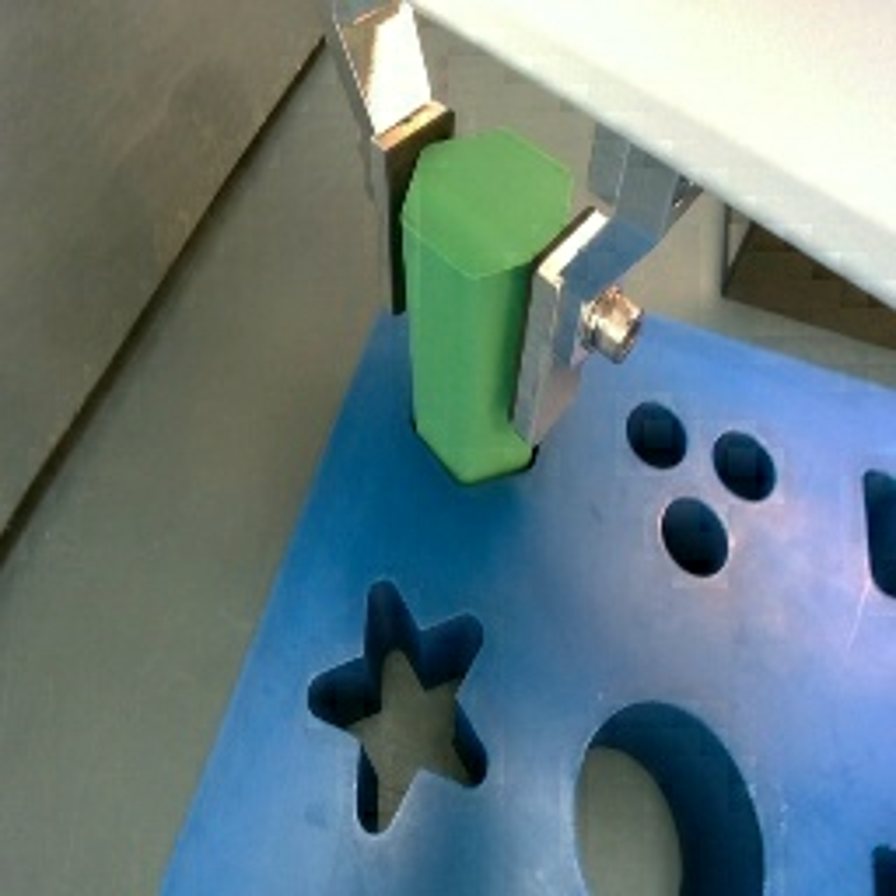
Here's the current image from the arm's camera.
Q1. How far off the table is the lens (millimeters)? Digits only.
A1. 190

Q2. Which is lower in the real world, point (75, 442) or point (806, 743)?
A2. point (75, 442)

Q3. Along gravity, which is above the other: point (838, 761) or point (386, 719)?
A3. point (838, 761)

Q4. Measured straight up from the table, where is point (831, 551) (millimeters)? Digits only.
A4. 49

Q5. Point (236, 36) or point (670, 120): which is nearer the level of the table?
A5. point (236, 36)

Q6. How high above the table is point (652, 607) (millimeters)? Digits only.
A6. 49

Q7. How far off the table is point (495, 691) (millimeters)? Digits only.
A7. 49

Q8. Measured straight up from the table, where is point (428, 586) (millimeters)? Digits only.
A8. 49

